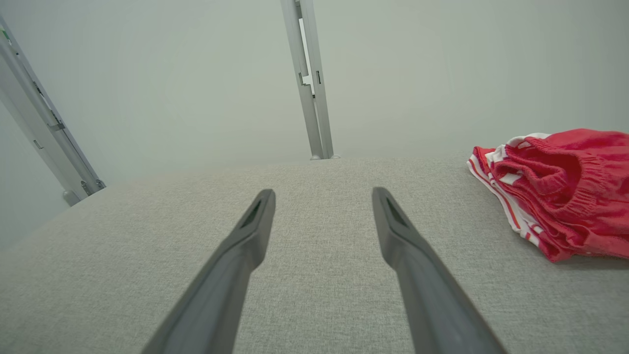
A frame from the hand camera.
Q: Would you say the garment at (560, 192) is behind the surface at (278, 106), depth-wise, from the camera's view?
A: no
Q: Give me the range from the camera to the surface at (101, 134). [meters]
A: 0.937 m
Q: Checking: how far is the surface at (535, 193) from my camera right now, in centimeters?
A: 22.8 cm
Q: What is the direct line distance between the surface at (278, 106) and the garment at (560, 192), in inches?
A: 27.2 in
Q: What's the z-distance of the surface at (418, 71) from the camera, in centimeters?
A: 63.4 cm
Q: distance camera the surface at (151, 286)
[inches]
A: 10.2 in
